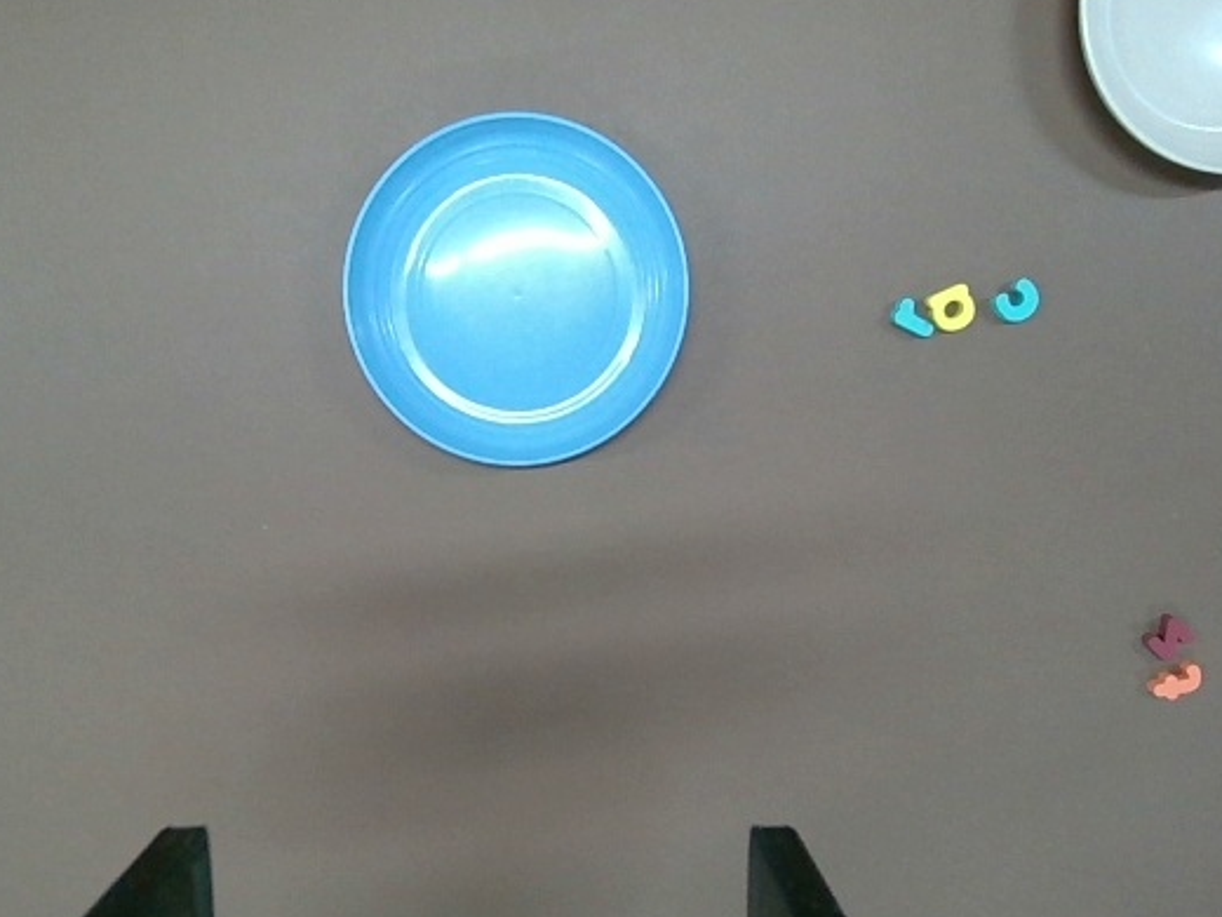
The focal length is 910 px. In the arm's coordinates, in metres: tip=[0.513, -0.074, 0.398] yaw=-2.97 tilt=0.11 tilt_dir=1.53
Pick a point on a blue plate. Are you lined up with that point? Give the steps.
Blue plate: at (515, 257)
Going straight down, the gripper lands at: (539, 473)
Offset right in the picture ≈ -0.011 m
Offset up in the picture ≈ 0.130 m
Picture right, in the arm's axes = (cos(yaw), sin(yaw)) = (cos(-2.97), sin(-2.97)) = (-0.985, -0.171)
Picture up, in the arm's axes = (-sin(yaw), cos(yaw)) = (0.171, -0.985)
Move = offset right × picture right + offset up × picture up = -0.011 × (-0.985, -0.171) + 0.130 × (0.171, -0.985) = (0.033, -0.126) m
Target = tip + move = (0.513, -0.074) + (0.033, -0.126) = (0.546, -0.200) m
Length of the move = √(0.033² + (-0.126)²) = 0.130 m
Lined up (within 0.02 m)? 0.130 ≥ 0.02, so no
